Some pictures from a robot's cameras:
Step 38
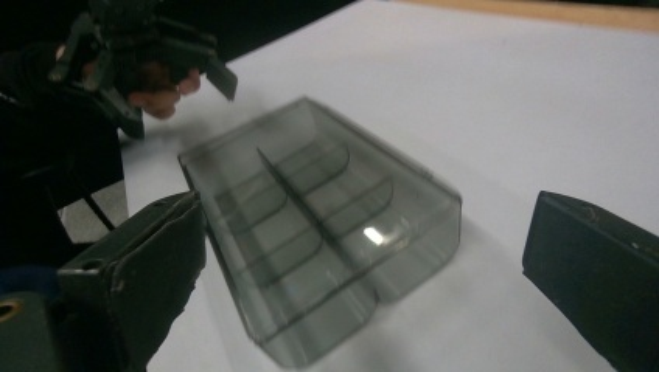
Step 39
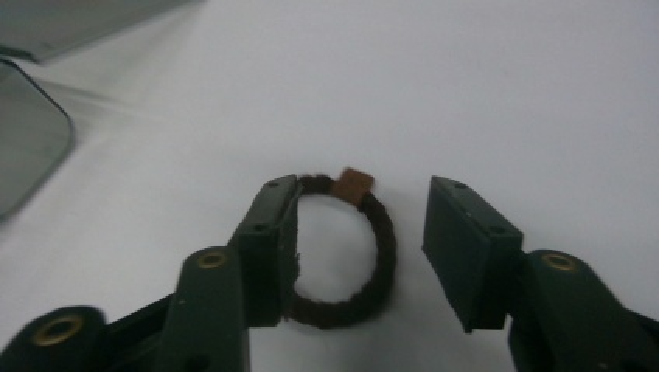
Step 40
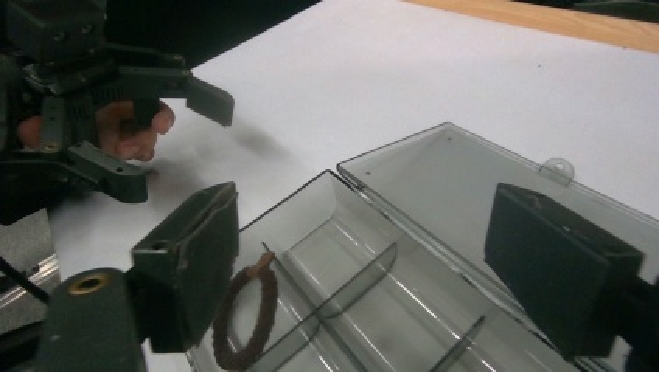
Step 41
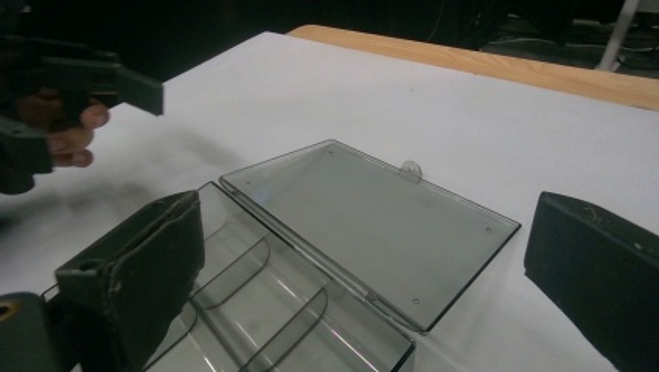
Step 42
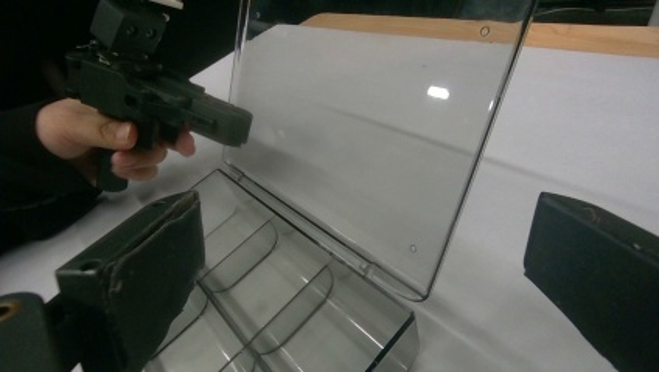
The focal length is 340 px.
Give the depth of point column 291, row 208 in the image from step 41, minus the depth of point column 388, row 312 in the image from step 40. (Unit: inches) 3.3 in.
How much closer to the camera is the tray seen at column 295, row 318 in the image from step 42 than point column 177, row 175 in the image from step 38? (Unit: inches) 6.2 in.
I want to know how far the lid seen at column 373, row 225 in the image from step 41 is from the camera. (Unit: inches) 10.0 in.
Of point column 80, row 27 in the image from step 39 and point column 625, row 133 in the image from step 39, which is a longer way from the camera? Point column 80, row 27 in the image from step 39.
